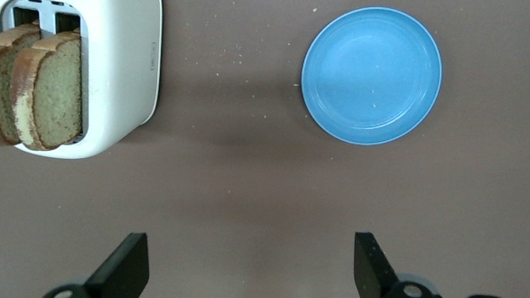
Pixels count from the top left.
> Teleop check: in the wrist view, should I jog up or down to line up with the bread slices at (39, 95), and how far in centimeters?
6.1 up
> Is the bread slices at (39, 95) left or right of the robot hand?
left
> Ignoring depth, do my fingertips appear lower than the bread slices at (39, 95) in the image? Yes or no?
Yes.
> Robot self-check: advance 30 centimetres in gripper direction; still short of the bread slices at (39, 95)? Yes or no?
No.
